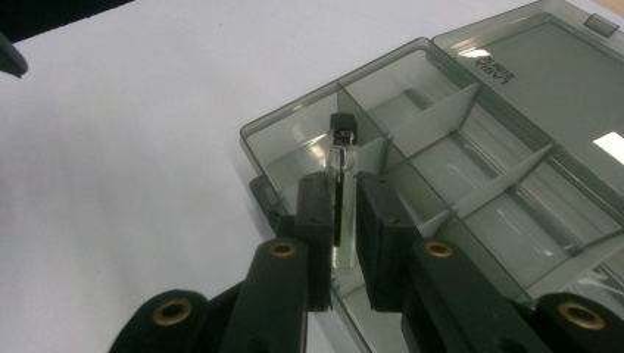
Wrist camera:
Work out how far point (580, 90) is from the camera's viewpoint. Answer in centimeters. Roughly 21.5 centimeters.
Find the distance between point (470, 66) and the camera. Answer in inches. The camera is 8.9 inches from point (470, 66).
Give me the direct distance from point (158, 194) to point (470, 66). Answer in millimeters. ~232 millimeters
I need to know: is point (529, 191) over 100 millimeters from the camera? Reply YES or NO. YES
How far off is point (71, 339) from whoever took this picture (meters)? It's roughly 0.172 meters from the lens.
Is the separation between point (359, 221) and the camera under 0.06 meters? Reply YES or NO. NO
